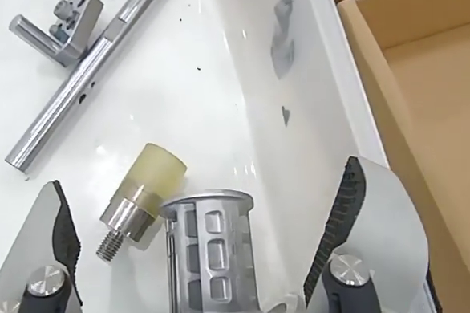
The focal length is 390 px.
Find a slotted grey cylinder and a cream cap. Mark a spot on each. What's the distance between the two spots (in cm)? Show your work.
Slotted grey cylinder: at (211, 266), depth ≈ 16.1 cm
Cream cap: at (139, 199), depth ≈ 18.6 cm
Difference across the image ≈ 4.3 cm
Depth difference = 18.6 - 16.1 = 2.5 cm
Distance = sqrt(difference across the image^2 + depth difference^2) = sqrt(4.3^2 + 2.5^2) = 5.0 cm
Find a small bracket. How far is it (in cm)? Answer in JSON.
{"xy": [70, 26], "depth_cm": 21.5}
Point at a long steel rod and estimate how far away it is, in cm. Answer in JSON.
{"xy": [92, 63], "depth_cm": 21.9}
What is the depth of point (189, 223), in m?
0.167
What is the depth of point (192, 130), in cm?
21.8
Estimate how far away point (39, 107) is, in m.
0.216
